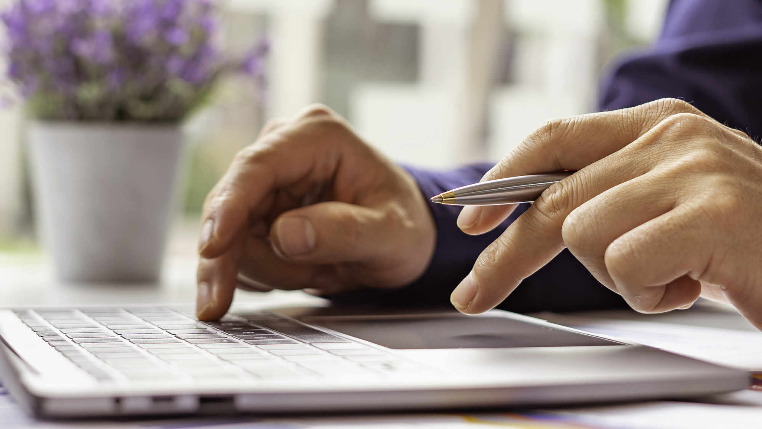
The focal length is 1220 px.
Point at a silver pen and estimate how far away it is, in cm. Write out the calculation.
Pixel: (501, 191)
Edges: (433, 201), (573, 172)
Apparent size = √((573 − 433)² + (201 − 172)²) = 143 px
True size ≈ 5.3 cm
Distance = focal length × true size ÷ apparent size = 1220 × 5.3 ÷ 143 = 45.2 cm
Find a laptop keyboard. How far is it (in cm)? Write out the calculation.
Pixel: (202, 346)
Edges: (16, 313), (425, 371)
Apparent size = √((425 − 16)² + (371 − 313)²) = 413 px
True size ≈ 14.1 cm
Distance = focal length × true size ÷ apparent size = 1220 × 14.1 ÷ 413 = 41.7 cm
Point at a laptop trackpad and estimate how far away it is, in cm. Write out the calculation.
Pixel: (455, 331)
Edges: (304, 320), (617, 343)
Apparent size = √((617 − 304)² + (343 − 320)²) = 314 px
True size ≈ 12.0 cm
Distance = focal length × true size ÷ apparent size = 1220 × 12.0 ÷ 314 = 46.6 cm
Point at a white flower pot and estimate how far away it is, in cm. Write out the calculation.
Pixel: (105, 198)
Edges: (99, 124), (111, 281)
Apparent size = √((111 − 99)² + (281 − 124)²) = 157 px
True size ≈ 9.7 cm
Distance = focal length × true size ÷ apparent size = 1220 × 9.7 ÷ 157 = 75.4 cm
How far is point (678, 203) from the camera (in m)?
0.416
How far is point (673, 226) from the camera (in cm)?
40.7
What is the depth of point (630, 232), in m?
0.410
